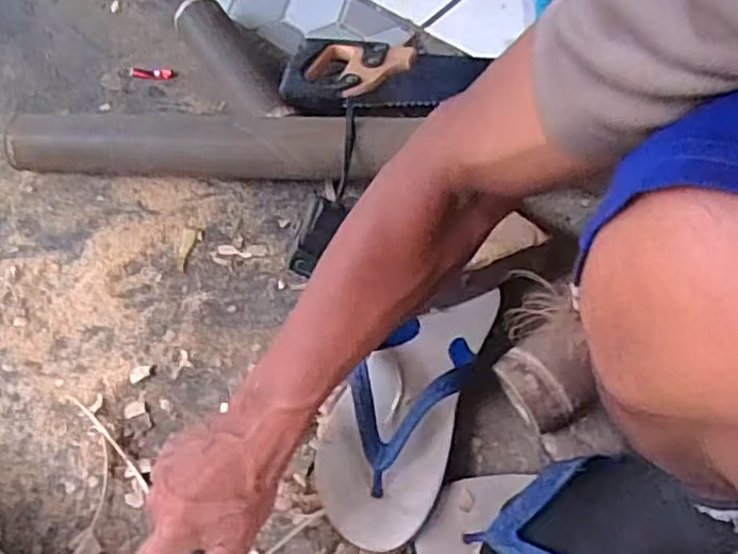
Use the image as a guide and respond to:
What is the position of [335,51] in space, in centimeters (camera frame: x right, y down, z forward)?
(-4.0, -26.5, 76.7)

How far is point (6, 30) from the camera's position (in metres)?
0.898

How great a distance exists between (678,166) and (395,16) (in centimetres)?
71.0

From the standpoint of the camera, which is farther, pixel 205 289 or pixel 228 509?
pixel 205 289

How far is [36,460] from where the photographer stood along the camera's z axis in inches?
23.62

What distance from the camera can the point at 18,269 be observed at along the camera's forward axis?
2.306 ft

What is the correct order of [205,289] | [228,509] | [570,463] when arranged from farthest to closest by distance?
1. [205,289]
2. [570,463]
3. [228,509]

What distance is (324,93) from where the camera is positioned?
2.423ft

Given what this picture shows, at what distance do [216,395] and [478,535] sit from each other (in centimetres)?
26.6

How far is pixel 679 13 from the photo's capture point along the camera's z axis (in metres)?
0.213

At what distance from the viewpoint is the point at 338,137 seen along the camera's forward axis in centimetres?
67.1

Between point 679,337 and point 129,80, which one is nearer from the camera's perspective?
point 679,337

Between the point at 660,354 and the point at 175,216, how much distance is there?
2.049ft

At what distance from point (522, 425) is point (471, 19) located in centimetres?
49.6

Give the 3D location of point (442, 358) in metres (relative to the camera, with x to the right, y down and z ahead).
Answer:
(0.065, 0.074, 0.627)

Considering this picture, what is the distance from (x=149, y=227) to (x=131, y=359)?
0.162 m

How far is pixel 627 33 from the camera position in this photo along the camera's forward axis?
241 millimetres

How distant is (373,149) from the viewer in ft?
2.191

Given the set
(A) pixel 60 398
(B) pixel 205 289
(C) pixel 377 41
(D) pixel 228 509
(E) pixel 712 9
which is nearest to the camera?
(E) pixel 712 9

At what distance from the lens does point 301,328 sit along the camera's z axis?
1.454 ft

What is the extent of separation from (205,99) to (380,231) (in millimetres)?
508

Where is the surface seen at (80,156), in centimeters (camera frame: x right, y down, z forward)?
(-32.6, -13.7, 71.5)

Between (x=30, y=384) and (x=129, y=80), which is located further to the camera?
(x=129, y=80)
